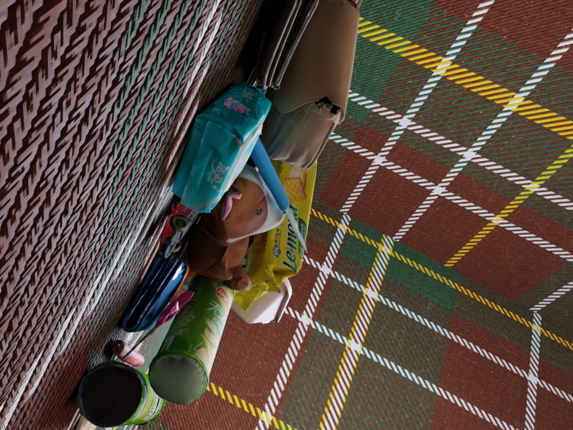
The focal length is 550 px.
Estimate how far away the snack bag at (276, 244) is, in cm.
85.0
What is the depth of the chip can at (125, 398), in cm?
69.1
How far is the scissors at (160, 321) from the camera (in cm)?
67.3
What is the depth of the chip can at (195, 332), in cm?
72.1
